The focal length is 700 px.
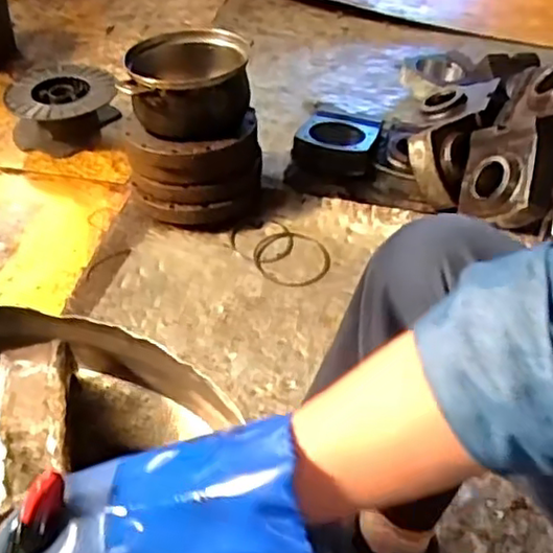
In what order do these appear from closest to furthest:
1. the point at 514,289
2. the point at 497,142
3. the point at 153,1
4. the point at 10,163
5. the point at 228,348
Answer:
the point at 514,289
the point at 228,348
the point at 497,142
the point at 10,163
the point at 153,1

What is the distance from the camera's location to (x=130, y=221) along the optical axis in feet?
3.860

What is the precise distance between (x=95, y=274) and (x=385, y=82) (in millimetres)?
691

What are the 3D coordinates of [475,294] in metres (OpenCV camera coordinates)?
(0.097, 0.009, 0.347)

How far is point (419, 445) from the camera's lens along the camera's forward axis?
1.163ft

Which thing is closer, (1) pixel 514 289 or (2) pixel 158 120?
(1) pixel 514 289

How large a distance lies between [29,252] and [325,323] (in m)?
0.521

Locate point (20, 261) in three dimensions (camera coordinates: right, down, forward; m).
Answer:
(-0.433, -0.025, 1.154)

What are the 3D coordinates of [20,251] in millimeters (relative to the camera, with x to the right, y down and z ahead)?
(-439, -43, 1169)

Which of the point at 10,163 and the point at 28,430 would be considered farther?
the point at 10,163

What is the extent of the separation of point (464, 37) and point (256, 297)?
768mm

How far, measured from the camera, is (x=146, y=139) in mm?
1101

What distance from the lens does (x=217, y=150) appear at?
1075 mm

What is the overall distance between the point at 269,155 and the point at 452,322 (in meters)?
0.988

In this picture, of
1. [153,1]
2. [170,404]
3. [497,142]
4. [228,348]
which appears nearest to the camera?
[170,404]

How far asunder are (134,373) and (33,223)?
2.224ft

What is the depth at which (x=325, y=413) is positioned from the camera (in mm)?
373

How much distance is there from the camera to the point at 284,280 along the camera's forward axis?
43.52 inches

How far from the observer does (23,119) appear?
133.3 centimetres

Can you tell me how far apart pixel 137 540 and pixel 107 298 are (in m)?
0.698

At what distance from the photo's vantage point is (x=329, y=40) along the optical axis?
146.7cm

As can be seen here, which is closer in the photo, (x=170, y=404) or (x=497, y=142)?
(x=170, y=404)

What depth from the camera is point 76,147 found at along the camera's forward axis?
4.426 ft
